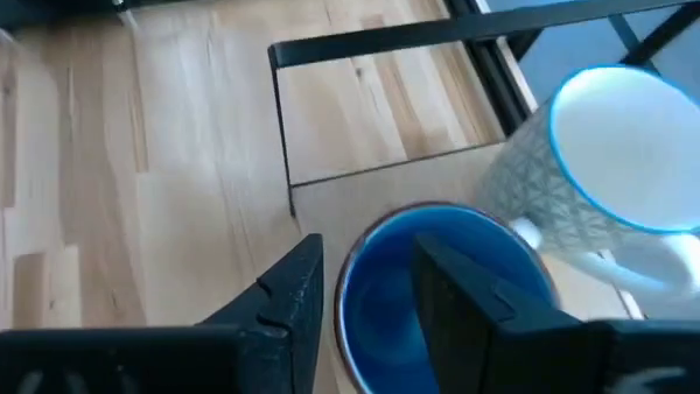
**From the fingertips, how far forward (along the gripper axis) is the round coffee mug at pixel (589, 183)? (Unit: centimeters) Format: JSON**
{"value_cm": 6}

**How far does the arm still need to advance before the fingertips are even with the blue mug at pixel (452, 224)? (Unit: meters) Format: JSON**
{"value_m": 0.05}

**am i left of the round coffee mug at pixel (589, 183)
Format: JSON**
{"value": true}

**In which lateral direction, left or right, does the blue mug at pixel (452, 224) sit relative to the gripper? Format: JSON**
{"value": "right"}

